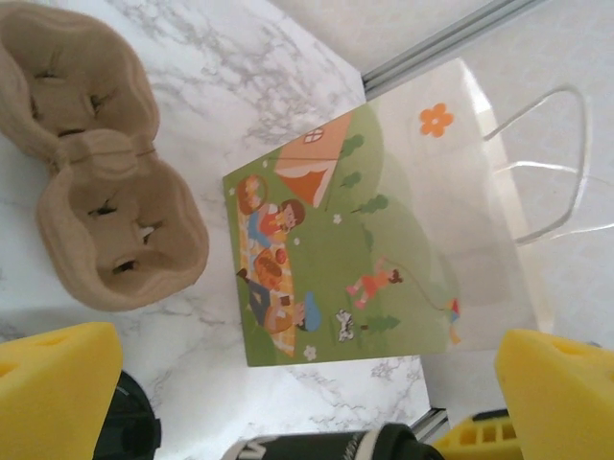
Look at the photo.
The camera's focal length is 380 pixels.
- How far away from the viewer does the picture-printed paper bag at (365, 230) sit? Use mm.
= 315
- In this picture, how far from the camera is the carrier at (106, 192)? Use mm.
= 268
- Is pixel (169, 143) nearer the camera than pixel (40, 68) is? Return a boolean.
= False
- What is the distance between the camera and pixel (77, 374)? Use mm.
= 79
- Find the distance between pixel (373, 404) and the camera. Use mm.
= 544
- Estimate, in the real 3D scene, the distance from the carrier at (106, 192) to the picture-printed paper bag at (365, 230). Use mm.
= 201
